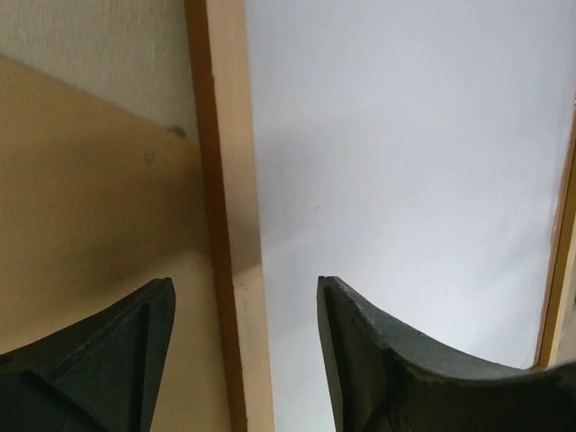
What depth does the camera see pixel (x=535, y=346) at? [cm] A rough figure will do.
The camera is 40 cm from pixel (x=535, y=346).
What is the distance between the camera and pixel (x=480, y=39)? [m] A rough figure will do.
It's 0.25 m away.
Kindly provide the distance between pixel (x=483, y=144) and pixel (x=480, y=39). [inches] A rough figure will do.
That's roughly 3 in.
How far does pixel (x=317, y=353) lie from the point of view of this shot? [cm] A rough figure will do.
23 cm from the camera.
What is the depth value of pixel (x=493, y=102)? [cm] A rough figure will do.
The camera is 27 cm from pixel (x=493, y=102).
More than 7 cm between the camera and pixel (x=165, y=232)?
Yes.
